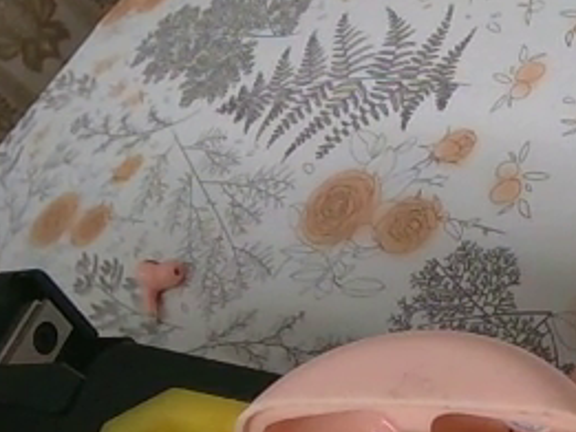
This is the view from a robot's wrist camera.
Input: Next: depth of the spot at [338, 51] minus depth of the spot at [221, 389].
Output: 314mm.
Input: Next: depth of the spot at [146, 146] minus depth of the spot at [457, 223].
Output: 183mm.
Input: Next: depth of the spot at [235, 34] minus depth of the spot at [555, 206].
Output: 226mm.
Input: Checking: how far is the spot at [246, 340] from my camera right now?
Output: 359mm.
Input: I'm wondering how far the spot at [457, 223] is from the spot at [555, 206].
Output: 39mm.
